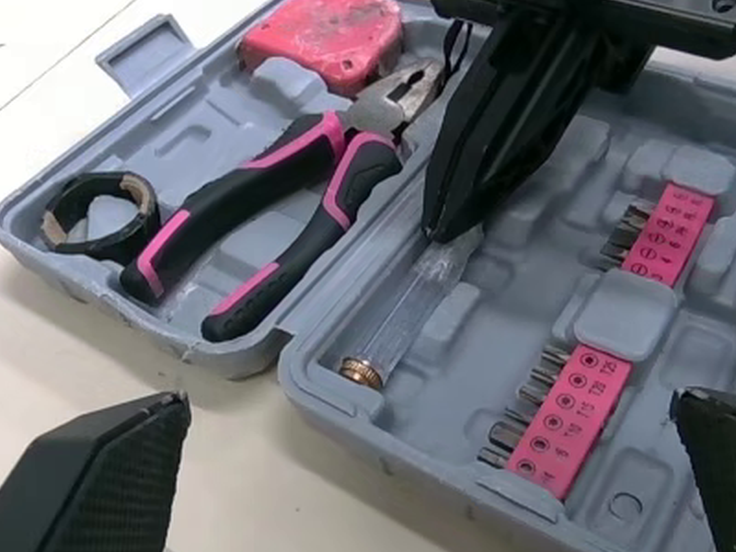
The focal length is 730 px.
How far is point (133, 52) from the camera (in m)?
0.304
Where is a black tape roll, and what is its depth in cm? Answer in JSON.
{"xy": [94, 214], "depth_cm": 26.5}
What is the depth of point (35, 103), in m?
0.355
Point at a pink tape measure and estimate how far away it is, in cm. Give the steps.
Position in the image: (321, 35)
Edges: (265, 18), (397, 53)
Size in pixels = √((397 - 265)² + (53 - 18)²) = 137 px
Actual size ≈ 6.3 cm
Distance from the camera = focal length × actual size / size in pixels = 730 × 6.3 / 137 = 33.6 cm
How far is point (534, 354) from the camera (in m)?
0.213
